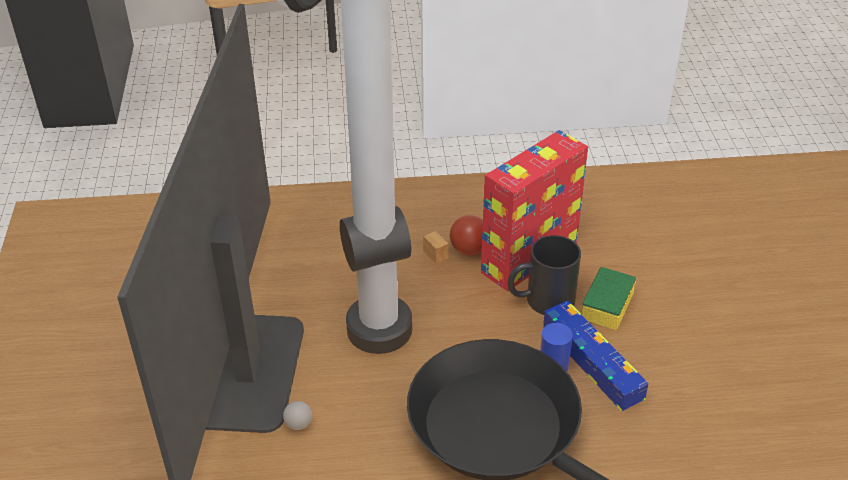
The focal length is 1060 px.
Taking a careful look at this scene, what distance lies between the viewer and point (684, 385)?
5.020ft

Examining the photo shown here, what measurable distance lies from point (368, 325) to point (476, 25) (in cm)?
162.6

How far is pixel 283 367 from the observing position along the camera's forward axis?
60.94 inches

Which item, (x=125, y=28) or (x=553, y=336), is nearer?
(x=553, y=336)

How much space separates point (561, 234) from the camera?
170.7 centimetres

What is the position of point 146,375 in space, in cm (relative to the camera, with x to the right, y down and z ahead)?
(-29.4, 14.4, 112.1)

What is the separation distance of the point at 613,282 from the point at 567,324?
120mm

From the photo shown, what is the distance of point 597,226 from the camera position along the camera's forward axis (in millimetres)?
1794

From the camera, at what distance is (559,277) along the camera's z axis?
1.581 meters

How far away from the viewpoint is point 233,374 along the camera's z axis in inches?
60.57

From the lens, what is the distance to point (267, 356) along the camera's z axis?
1.564 metres

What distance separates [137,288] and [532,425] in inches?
24.74

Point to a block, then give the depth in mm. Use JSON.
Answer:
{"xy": [436, 247], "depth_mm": 1704}

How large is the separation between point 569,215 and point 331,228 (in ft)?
1.323

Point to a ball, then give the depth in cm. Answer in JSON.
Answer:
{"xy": [467, 234], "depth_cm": 169.6}

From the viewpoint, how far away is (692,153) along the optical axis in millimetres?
3188

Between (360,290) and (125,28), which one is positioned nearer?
(360,290)

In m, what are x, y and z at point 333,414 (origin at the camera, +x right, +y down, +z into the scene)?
(-0.128, 0.247, 1.495)

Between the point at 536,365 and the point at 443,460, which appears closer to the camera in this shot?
the point at 443,460
